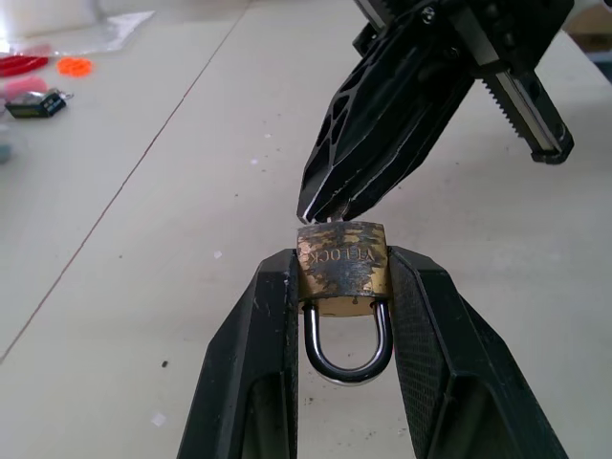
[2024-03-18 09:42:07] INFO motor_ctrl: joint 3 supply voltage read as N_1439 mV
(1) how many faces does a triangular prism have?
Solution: a triangular prism has five faces.
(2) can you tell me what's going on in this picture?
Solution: a black gripper is holding a worn padlock over a pale tabletop while another black tool reaches in close to it, with some small colorful items off to the left.
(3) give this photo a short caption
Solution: robot grippers at work on a table
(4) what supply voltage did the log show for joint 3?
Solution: N_1439 mV
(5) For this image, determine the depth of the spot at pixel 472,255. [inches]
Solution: Maybe 8.1 inches.
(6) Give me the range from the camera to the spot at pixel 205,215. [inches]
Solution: That's 9.9 inches.
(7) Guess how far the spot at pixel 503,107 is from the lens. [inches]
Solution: Roughly 4.9 inches.
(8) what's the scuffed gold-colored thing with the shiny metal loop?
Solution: a padlock
